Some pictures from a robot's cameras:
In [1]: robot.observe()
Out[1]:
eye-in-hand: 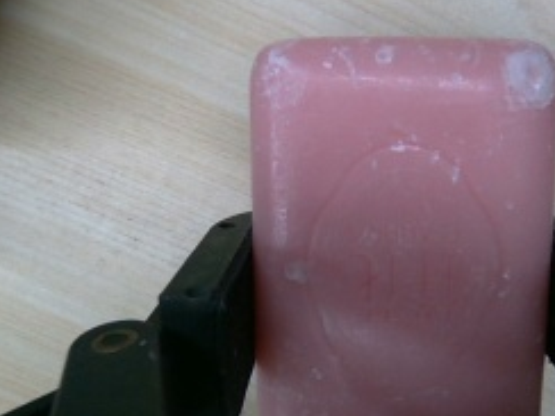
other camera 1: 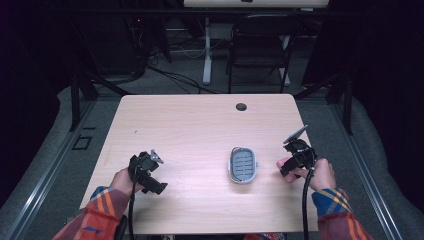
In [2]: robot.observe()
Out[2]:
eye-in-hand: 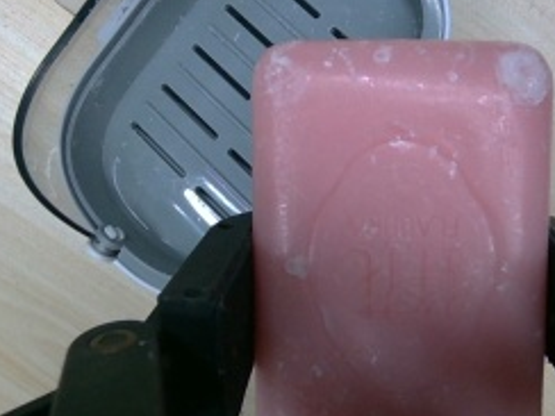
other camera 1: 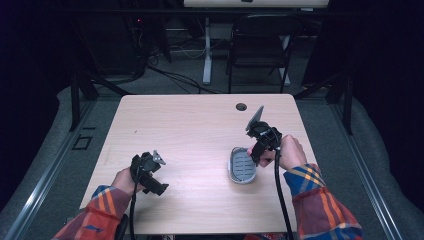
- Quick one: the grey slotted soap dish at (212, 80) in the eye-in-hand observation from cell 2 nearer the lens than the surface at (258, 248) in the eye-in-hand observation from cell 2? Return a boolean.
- false
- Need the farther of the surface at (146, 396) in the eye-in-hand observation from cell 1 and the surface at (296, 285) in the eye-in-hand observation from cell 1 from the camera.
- the surface at (296, 285) in the eye-in-hand observation from cell 1
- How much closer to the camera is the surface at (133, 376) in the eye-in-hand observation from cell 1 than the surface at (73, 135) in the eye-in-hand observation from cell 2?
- 9.8 cm
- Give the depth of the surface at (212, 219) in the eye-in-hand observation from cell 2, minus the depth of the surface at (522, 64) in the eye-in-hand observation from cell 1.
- 9.7 cm
